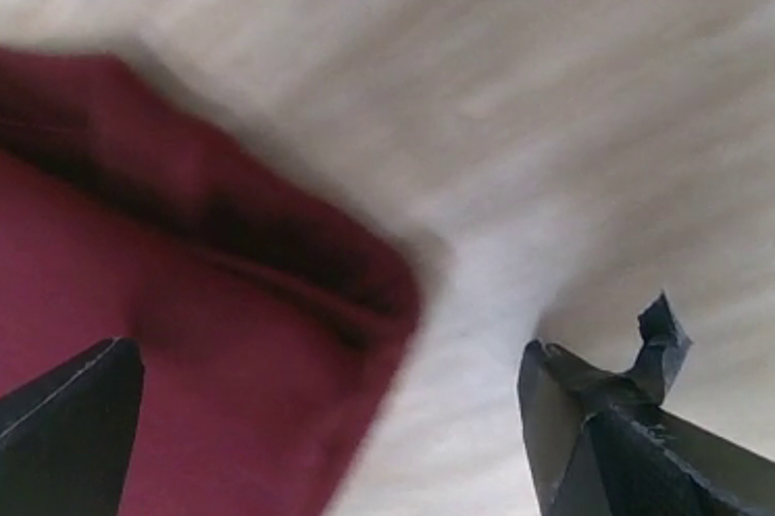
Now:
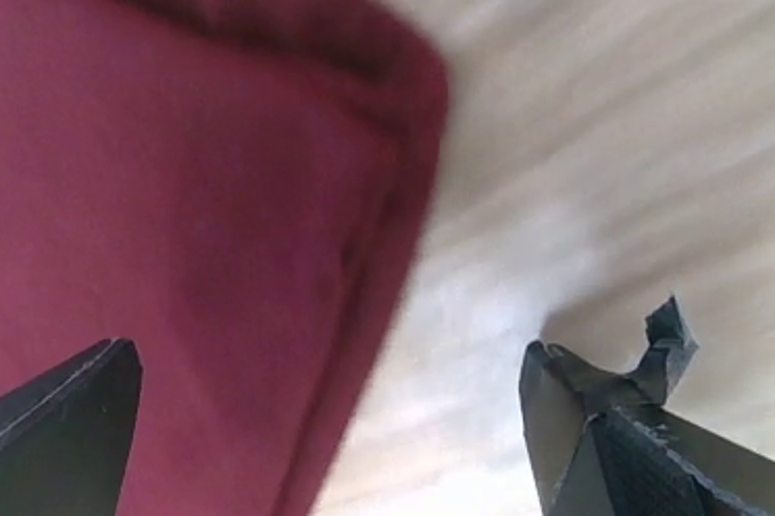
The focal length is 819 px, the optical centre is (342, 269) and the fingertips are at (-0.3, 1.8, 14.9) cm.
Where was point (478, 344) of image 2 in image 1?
[428, 466]
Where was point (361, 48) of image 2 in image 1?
[333, 259]
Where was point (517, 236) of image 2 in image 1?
[461, 384]
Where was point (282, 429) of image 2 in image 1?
out of view
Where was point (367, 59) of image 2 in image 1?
[340, 269]
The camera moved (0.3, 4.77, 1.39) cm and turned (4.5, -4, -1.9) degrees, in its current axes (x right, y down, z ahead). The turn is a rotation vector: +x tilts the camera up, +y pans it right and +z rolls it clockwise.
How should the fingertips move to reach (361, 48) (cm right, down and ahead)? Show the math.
Match in image 1: (333, 259)
Lens distortion: small
Without the rotation = (333, 259) rotated by (-4.5, 4, 1.9) degrees = (390, 324)
Parallax in y = 324 - 48 = 276 px
Pixels from centre = 324 - 269 = 55 px
Depth = (focal length * move down - pixels from centre * move ahead) / parallax = (819 * 4.77 - 55 * 1.39) / 276 = (3906.63 - 76.45) / 276 = 3830.18 / 276 = 13.9 cm
Right of the camera = (x - centre x) * depth / focal length = (361 - 342) * 13.9 / 819 = 0.3 cm
Down from the camera = (y - centre y) * depth / focal length = (48 - 269) * 13.9 / 819 = -3.8 cm
From the fingertips = (right, down, depth) - fingertips = (0.3, -3.8, 13.9) - (-0.3, 1.8, 14.9) = (0.6, -5.6, -1.0) cm
Would closing now pinch that exact spot? no
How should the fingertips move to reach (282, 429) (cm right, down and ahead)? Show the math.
Match in image 1: out of view, so can't triangulate
Depth by eye ≈ 18.4 cm
Right of the camera = (x - centre x) * depth / focal length = (282 - 342) * 18.4 / 819 = -1.3 cm
Down from the camera = (y - centre y) * depth / focal length = (429 - 269) * 18.4 / 819 = 3.6 cm
From the fingertips = (right, down, depth) - fingertips = (-1.3, 3.6, 18.4) - (-0.3, 1.8, 14.9) = (-1.0, 1.8, 3.5) cm
Would closing now pinch that exact spot? no
